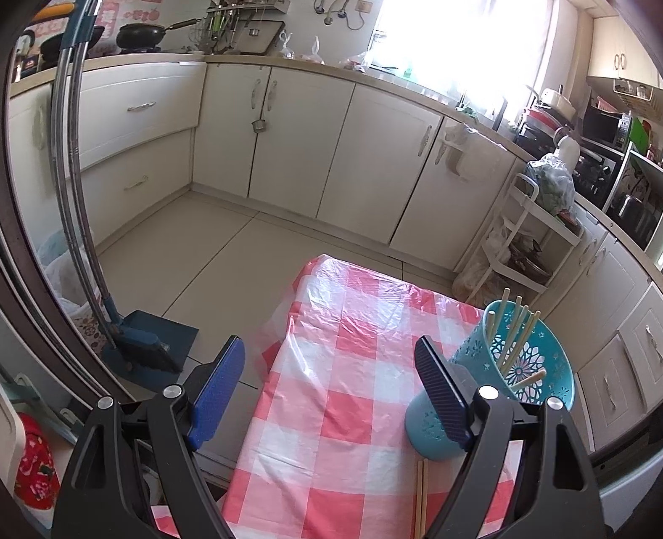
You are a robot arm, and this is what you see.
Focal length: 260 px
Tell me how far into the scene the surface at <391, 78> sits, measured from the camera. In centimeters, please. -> 119 cm.
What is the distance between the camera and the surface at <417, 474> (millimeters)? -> 202 mm.
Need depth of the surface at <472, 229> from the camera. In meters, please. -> 1.07 m.
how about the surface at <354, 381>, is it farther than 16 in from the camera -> No.
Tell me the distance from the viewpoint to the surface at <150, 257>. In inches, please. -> 34 in.
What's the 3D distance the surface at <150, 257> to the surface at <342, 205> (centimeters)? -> 87 cm.
